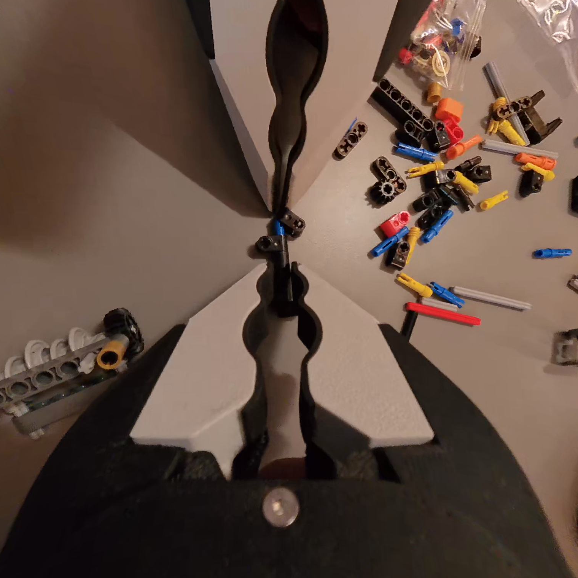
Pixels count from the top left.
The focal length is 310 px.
- how far away is the surface at (495,115) from the camera in this shot
In metres, please.
- 0.186 meters
- What distance separates the surface at (220,26) from the camera? In metres, please.
- 0.102 meters
- If you measured straight from the surface at (70,92) to the surface at (111,421) with a ruler, what would you get? In metres, please.
- 0.149 meters
- If I'm looking through this camera, how far away is the surface at (70,92)? In metres, please.
- 0.137 meters
- What depth does the camera see the surface at (215,285) at? In metres, please.
- 0.149 meters
